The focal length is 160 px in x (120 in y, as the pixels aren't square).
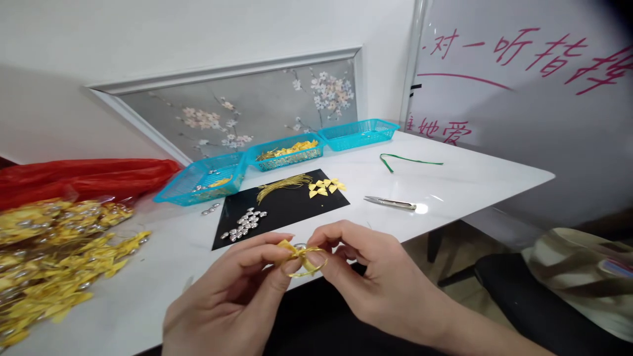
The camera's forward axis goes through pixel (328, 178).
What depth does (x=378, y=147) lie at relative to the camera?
1.851 ft

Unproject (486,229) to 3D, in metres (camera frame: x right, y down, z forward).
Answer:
(0.653, 0.278, 0.648)

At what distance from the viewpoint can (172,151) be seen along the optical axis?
54.7 centimetres

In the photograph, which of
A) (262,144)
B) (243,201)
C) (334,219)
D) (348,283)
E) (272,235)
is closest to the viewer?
(348,283)

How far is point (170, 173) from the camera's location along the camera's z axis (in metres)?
0.504

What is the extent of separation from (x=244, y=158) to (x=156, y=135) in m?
0.282

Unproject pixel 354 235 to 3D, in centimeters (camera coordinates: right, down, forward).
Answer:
(2.0, 5.8, 12.2)

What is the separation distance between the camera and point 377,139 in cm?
59.5

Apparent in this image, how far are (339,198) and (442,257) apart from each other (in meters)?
0.845

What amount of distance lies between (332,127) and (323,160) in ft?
0.788

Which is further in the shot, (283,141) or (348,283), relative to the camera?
(283,141)

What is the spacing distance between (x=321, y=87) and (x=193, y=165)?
60.0 centimetres

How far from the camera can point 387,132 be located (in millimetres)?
589

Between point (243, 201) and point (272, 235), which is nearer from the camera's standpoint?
point (272, 235)

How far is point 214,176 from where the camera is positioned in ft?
1.899

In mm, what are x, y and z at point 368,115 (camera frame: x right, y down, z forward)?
(185, -380, 715)

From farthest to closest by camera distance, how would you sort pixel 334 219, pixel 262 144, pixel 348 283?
1. pixel 262 144
2. pixel 334 219
3. pixel 348 283

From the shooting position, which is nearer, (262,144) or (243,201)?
(243,201)

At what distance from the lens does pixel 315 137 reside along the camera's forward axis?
63.8 centimetres

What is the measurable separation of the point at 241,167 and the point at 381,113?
0.676 meters

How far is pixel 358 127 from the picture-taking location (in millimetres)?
707

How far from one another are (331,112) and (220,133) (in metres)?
0.436

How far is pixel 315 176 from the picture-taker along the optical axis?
1.502 ft
